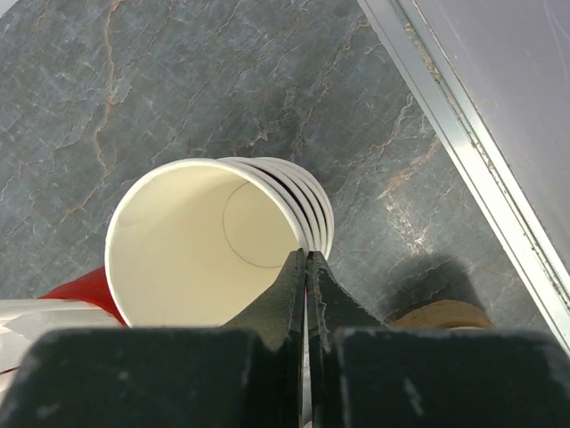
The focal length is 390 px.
- the spot at <50, 100> vs the spot at <460, 71> nearer camera: the spot at <460, 71>
- range to the spot at <239, 28>: 33 cm
- camera depth of the spot at <374, 49>: 31 cm
- distance from camera to the spot at <381, 195>: 33 cm
- depth to the spot at <194, 270>: 21 cm
- the spot at <5, 231> depth (from camera): 42 cm
